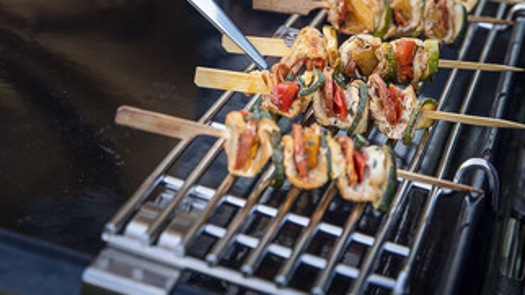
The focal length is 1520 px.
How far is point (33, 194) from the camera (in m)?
0.956
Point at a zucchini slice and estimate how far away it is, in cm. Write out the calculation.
Pixel: (388, 183)
Edges: (383, 212), (388, 145)
Size in pixels = sqrt((388 - 383)**2 + (212 - 145)**2) = 67 px
Actual size ~ 4.2 cm
Distance from the camera = focal length * actual size / size in pixels = 1520 * 4.2 / 67 = 95.3 cm
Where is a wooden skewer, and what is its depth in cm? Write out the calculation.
Pixel: (201, 129)
Edges: (116, 113), (481, 191)
Size in pixels = sqrt((481 - 116)**2 + (191 - 113)**2) = 373 px
Actual size ~ 23.2 cm
Distance from the camera = focal length * actual size / size in pixels = 1520 * 23.2 / 373 = 94.5 cm
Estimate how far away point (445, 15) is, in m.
1.209
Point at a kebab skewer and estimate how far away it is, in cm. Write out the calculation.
Pixel: (295, 155)
Edges: (116, 113), (478, 191)
Size in pixels = sqrt((478 - 116)**2 + (191 - 113)**2) = 370 px
Actual size ~ 23.3 cm
Distance from the camera = focal length * actual size / size in pixels = 1520 * 23.3 / 370 = 95.7 cm
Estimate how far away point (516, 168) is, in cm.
115.6
